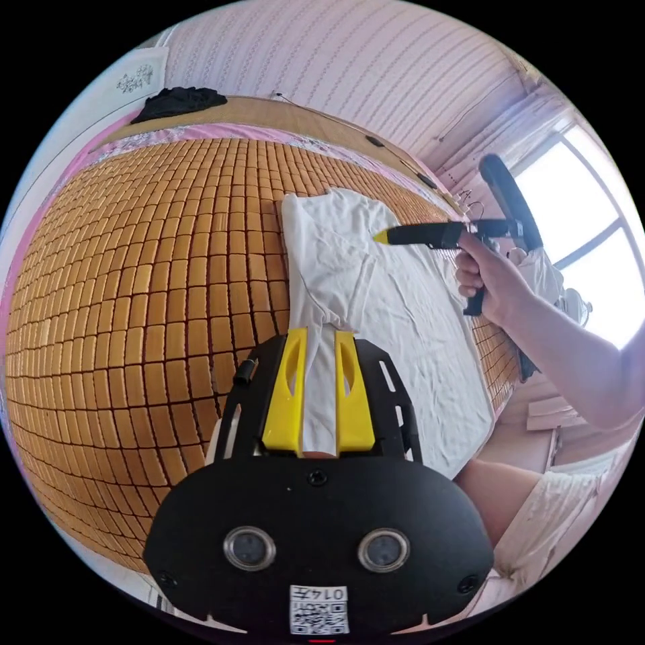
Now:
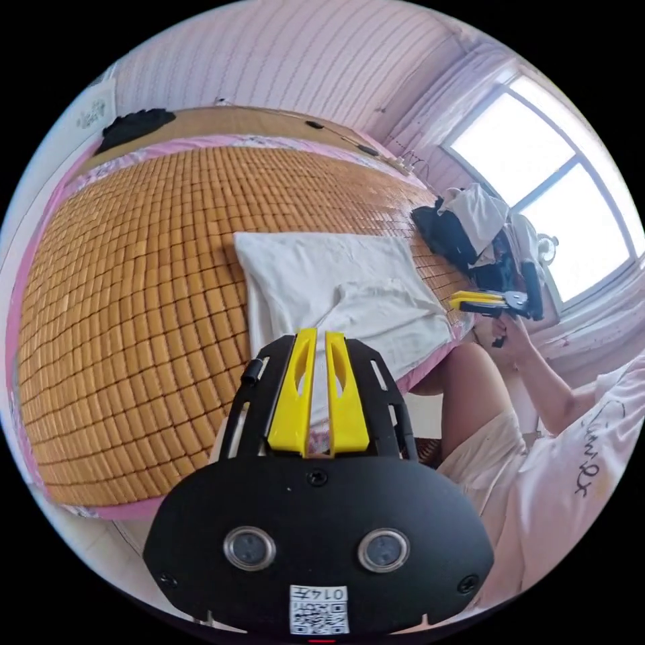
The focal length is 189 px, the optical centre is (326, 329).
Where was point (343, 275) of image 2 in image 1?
[418, 364]
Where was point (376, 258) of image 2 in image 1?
[448, 335]
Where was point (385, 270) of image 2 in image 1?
[454, 351]
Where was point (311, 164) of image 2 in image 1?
[379, 189]
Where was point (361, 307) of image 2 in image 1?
[430, 408]
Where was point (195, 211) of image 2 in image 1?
[232, 231]
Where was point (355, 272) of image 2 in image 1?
[429, 358]
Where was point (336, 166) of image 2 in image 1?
[403, 195]
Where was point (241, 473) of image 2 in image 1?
on the gripper
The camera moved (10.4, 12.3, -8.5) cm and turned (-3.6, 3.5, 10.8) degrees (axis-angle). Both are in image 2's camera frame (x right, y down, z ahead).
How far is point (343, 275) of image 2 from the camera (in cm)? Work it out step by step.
Same point in image 1: (418, 364)
Lens distortion: too large to triangulate
Depth by eye ≈ 38.4 cm
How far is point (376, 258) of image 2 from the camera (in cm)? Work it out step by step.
Same point in image 1: (448, 335)
Lens distortion: too large to triangulate
Depth by eye ≈ 45.3 cm
